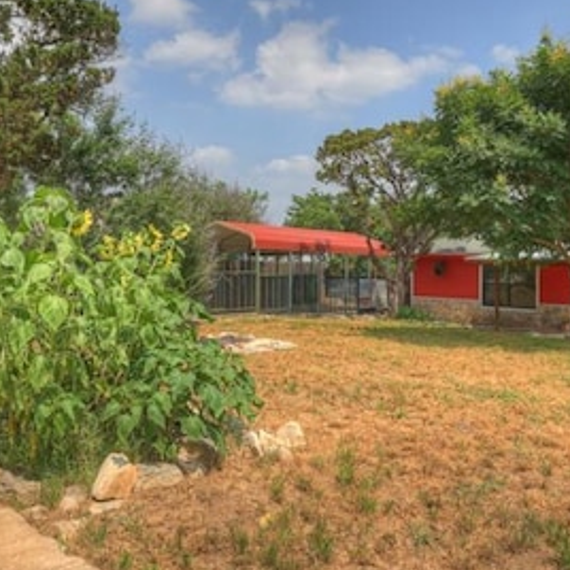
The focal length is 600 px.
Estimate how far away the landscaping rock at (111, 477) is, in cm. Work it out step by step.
Edge pixels: (113, 452), (113, 501)
True size: about 30.5 cm
Apparent size = 501 - 452 = 49 px
Distance from the camera = focal length * true size / apparent size = 600 * 30.5 / 49 = 373.5 cm
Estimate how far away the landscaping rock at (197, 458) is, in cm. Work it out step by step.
Edge pixels: (177, 456), (223, 456)
True size: about 33.3 cm
Apparent size = 223 - 177 = 46 px
Distance from the camera = focal length * true size / apparent size = 600 * 33.3 / 46 = 434.3 cm
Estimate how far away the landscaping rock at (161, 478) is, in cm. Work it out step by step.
Edge pixels: (136, 477), (185, 475)
True size: about 32.5 cm
Apparent size = sqrt((185 - 136)^2 + (477 - 475)^2) = 49 px
Distance from the camera = focal length * true size / apparent size = 600 * 32.5 / 49 = 398.0 cm
